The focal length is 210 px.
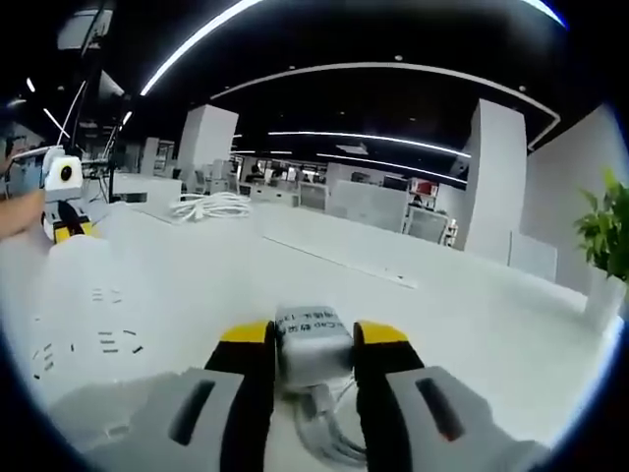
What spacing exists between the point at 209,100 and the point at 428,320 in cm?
519.4

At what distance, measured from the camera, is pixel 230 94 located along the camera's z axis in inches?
132.45

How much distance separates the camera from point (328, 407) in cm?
7.3

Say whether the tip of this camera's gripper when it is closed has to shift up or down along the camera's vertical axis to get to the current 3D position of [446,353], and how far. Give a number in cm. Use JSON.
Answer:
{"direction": "down", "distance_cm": 4.5}

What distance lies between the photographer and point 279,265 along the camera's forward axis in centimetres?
27.1

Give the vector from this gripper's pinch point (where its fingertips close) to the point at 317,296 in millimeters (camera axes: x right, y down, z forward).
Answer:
(-7, 8, 76)

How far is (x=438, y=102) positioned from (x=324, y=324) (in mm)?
3555

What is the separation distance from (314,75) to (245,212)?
126.67 inches

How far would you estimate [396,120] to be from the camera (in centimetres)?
329.4

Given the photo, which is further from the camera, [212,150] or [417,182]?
[417,182]

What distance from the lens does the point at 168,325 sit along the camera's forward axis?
0.108 metres

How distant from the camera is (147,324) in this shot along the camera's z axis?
0.331 ft

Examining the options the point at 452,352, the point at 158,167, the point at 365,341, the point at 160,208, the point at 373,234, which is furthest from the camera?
the point at 158,167

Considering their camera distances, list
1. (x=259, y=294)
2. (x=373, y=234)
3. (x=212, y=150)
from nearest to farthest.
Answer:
(x=259, y=294), (x=373, y=234), (x=212, y=150)

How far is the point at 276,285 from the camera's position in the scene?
8.33 inches

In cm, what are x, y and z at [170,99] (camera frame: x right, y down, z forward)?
(-331.9, -311.8, 319.8)

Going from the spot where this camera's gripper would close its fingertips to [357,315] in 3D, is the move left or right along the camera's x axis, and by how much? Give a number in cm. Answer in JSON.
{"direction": "right", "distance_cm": 3.0}

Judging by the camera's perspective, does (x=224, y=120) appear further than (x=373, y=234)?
Yes

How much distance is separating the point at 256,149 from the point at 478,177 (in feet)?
16.010

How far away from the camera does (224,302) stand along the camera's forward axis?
0.159m

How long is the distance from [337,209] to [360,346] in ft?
3.881

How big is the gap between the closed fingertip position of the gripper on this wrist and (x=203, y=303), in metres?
0.104

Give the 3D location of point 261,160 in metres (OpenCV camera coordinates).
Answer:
(-1.292, -1.838, 4.889)

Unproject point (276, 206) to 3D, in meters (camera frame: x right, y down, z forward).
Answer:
(-0.178, -0.135, 0.990)

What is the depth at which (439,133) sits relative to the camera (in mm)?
3073

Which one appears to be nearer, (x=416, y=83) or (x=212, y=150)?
(x=416, y=83)

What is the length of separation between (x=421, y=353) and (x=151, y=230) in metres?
0.411
